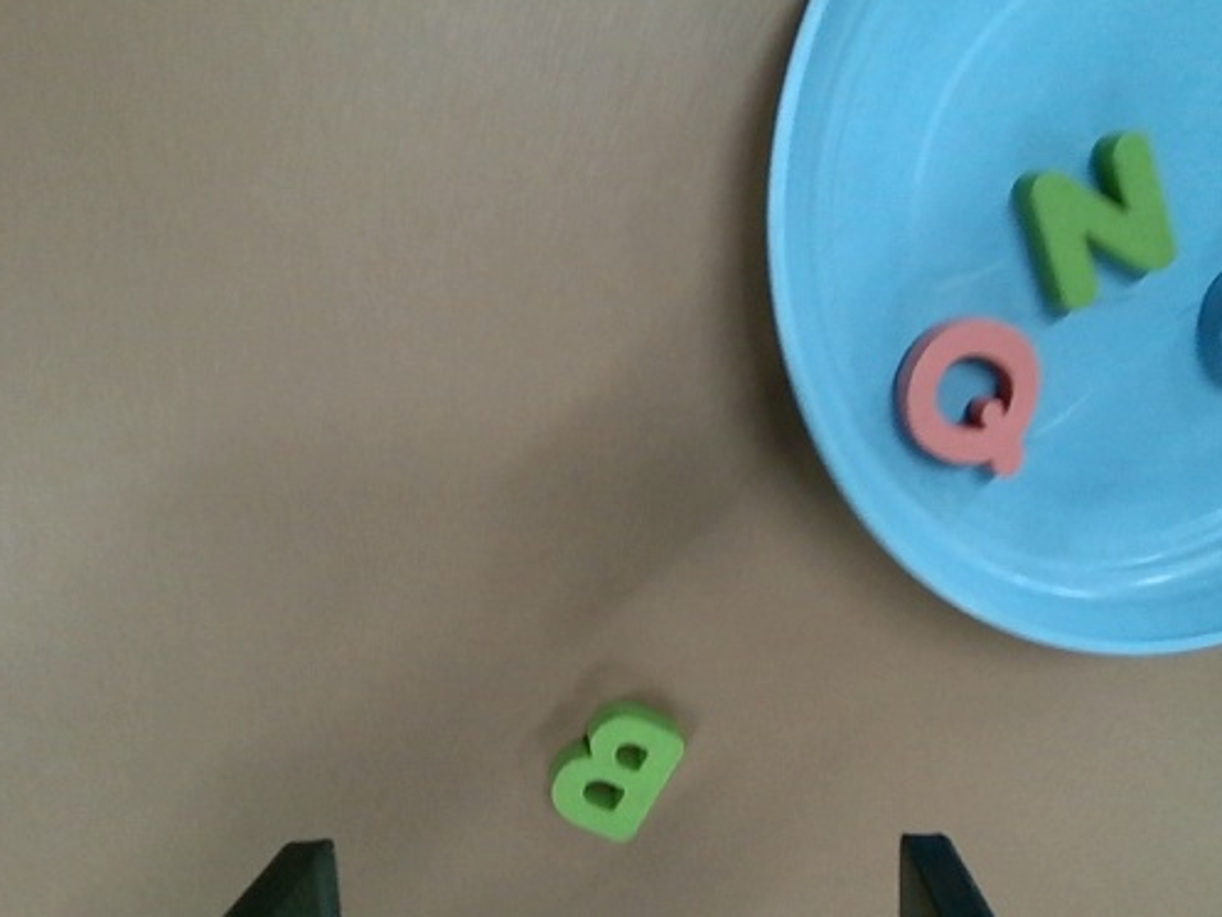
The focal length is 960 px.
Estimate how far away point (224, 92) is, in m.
0.183
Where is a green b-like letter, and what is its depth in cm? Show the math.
Location: (608, 780)
Opposite edges: (579, 824), (649, 711)
Size in pixels = sqrt((649 - 579)^2 + (824 - 711)^2) = 133 px
Real size: about 3.3 cm
Distance = focal length * real size / size in pixels = 960 * 3.3 / 133 = 23.8 cm
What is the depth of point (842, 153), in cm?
20.0
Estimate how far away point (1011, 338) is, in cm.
21.2
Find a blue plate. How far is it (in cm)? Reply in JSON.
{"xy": [1186, 510], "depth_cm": 23.8}
